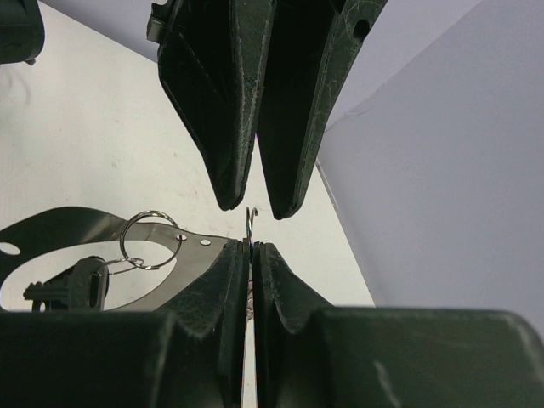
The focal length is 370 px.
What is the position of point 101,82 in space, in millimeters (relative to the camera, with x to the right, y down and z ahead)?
(-256, -181, 540)

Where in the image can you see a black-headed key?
(74, 288)

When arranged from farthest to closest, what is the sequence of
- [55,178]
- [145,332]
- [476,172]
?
[476,172] > [55,178] > [145,332]

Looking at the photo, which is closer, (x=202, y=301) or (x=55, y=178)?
(x=202, y=301)

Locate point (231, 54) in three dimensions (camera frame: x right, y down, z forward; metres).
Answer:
(-0.015, -0.056, 0.138)

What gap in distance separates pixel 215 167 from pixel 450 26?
35.17 inches

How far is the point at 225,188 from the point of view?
0.136 meters

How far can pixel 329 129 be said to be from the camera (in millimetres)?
1026

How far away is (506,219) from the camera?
0.687 m

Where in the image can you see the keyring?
(123, 232)

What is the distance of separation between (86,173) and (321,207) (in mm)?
542

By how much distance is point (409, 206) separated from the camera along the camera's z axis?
0.823 m

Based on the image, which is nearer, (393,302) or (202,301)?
(202,301)

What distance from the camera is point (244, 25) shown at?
12.4 centimetres

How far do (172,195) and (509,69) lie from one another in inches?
27.10

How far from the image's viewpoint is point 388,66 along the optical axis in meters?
0.884

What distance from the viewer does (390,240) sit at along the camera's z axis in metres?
0.839

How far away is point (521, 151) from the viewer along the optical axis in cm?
69.0

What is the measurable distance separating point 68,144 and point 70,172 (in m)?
0.043
